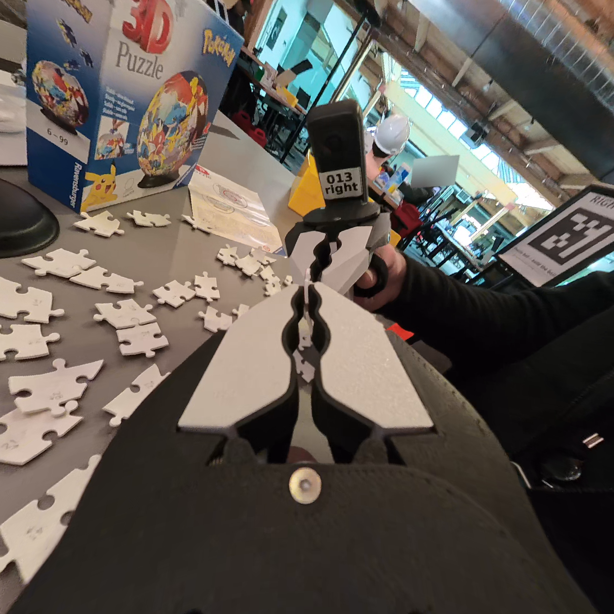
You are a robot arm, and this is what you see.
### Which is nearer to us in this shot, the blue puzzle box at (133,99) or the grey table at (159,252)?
The blue puzzle box

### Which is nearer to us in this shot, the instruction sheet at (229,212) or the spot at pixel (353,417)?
The spot at pixel (353,417)

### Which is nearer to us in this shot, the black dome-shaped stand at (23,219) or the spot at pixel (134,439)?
The spot at pixel (134,439)

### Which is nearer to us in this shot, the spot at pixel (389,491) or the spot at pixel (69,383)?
The spot at pixel (389,491)

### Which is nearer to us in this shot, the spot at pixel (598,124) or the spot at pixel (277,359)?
The spot at pixel (277,359)

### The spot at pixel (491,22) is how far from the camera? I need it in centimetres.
287.7 cm

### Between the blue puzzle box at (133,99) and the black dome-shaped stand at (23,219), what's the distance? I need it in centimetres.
12.8 cm

